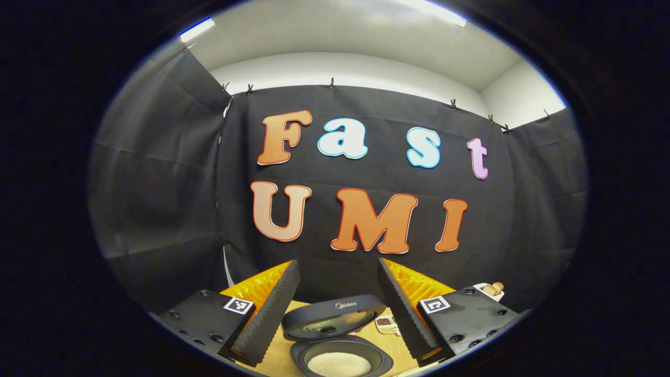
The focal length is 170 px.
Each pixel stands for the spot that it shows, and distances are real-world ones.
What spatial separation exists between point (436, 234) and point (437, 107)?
0.81 metres

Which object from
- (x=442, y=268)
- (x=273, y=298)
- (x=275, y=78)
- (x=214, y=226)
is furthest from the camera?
(x=275, y=78)

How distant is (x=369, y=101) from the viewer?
76.1 cm

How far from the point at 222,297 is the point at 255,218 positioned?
77.3 cm

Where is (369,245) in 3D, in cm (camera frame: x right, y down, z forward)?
(14.9, 27.6, 69.1)

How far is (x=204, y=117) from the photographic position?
1.956ft

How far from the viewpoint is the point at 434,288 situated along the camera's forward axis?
8.2 centimetres

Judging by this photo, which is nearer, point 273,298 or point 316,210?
point 273,298

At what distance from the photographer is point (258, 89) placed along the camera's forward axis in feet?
2.63

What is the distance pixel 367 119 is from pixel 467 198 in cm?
70.3

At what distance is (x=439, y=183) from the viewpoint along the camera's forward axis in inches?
27.31

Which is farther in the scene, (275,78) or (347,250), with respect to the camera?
(275,78)

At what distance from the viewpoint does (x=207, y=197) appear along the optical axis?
67.7 centimetres

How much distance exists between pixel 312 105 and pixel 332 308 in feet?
3.06

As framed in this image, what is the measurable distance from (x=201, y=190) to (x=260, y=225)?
37.5 centimetres

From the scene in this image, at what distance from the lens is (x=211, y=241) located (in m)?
0.67

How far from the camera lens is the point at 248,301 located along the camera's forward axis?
0.231ft

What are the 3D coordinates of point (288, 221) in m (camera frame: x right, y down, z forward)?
(-0.220, 0.162, 0.736)

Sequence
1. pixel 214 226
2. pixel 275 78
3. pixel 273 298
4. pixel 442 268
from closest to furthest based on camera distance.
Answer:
1. pixel 273 298
2. pixel 442 268
3. pixel 214 226
4. pixel 275 78

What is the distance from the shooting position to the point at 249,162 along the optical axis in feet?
2.54

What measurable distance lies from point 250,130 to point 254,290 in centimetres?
92.0

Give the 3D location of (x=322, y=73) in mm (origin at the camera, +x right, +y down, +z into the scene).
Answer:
(-90, -870, 836)

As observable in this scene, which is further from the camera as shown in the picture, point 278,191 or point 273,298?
point 278,191
